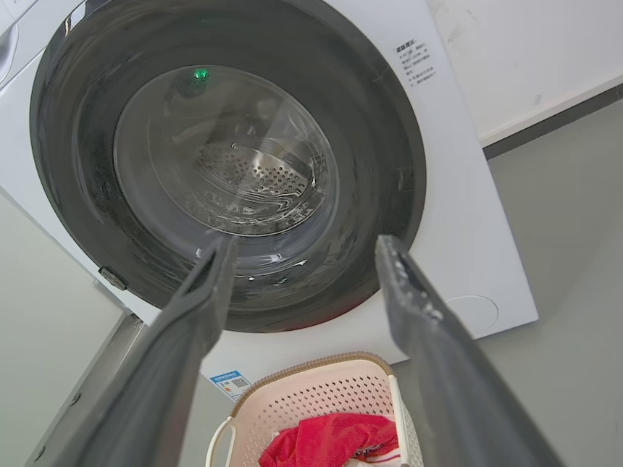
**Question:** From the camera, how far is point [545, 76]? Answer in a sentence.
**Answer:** The range from the camera to point [545, 76] is 94 cm.

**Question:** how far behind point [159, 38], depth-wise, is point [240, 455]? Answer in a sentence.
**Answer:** The front-to-back separation from point [159, 38] back to point [240, 455] is 25 cm.

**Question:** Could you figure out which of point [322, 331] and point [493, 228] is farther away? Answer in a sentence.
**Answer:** In this photo, of point [322, 331] and point [493, 228], the more distant one is point [322, 331].

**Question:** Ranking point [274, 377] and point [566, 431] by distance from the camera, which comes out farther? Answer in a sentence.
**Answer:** Depth comparison of point [274, 377] and point [566, 431]: the farther is point [274, 377].

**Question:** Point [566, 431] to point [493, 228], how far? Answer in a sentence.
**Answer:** Measured point to point, point [566, 431] and point [493, 228] are 31 cm apart.

